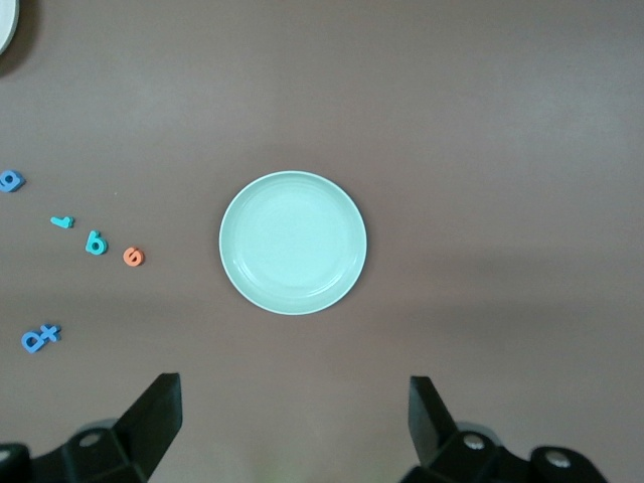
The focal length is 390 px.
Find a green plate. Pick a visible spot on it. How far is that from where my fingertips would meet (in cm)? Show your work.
Where the fingertips would meet: at (298, 384), depth: about 16.4 cm
Green plate: at (293, 243), depth: about 54.4 cm
Ahead = object depth - fingertip depth = 54.4 - 16.4 = 38.0 cm
Right of the fingertips: about -3.3 cm
Down from the fingertips: about -6.0 cm
Total distance = sqrt(ahead^2 + right^2 + down^2) = sqrt(38.0^2 + (-3.3)^2 + (-6.0)^2) = 38.6 cm
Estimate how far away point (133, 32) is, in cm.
50.0
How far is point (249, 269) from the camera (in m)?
0.548
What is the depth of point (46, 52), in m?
0.508
